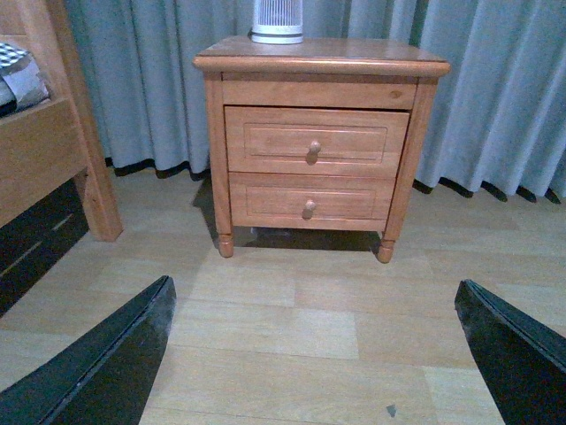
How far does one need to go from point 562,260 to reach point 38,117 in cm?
123.8

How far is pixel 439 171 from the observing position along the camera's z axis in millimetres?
1109

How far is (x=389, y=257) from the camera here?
2.832 ft

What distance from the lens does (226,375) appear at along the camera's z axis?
0.62 m

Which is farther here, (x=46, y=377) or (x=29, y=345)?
(x=29, y=345)

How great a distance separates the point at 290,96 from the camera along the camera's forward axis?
2.155 feet

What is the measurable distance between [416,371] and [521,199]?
2.804ft

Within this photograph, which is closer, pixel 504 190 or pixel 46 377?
pixel 46 377

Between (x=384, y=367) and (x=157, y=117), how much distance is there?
2.983 ft

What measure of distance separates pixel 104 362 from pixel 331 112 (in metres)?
0.67

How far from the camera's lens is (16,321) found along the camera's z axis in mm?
693

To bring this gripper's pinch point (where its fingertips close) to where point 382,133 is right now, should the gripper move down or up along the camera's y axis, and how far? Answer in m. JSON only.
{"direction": "up", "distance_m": 0.188}

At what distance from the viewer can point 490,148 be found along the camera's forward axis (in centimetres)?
107.8

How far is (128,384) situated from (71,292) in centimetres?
82.5

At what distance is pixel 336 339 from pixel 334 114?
0.44 meters

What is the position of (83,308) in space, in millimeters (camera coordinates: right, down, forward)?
(-417, 190, 734)

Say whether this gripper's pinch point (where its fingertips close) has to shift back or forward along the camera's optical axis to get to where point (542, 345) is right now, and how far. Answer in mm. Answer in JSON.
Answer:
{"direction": "back", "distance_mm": 29}

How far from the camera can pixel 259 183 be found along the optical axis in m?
0.77

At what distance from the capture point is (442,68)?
0.62 metres

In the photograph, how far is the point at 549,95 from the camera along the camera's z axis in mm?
937

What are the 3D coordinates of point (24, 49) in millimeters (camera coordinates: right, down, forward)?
(-489, -319, 663)

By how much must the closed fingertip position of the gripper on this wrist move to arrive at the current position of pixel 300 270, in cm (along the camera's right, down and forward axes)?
(3.4, 10.9, 76.9)

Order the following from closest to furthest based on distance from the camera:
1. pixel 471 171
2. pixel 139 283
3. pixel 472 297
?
pixel 472 297 → pixel 139 283 → pixel 471 171

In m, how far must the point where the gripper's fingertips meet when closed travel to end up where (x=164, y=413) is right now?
0.58

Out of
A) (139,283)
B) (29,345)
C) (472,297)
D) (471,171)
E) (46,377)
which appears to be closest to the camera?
(46,377)

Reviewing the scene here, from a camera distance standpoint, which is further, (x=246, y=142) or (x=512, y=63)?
(x=512, y=63)

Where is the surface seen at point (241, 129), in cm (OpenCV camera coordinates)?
(-8.1, -17.5, 70.4)
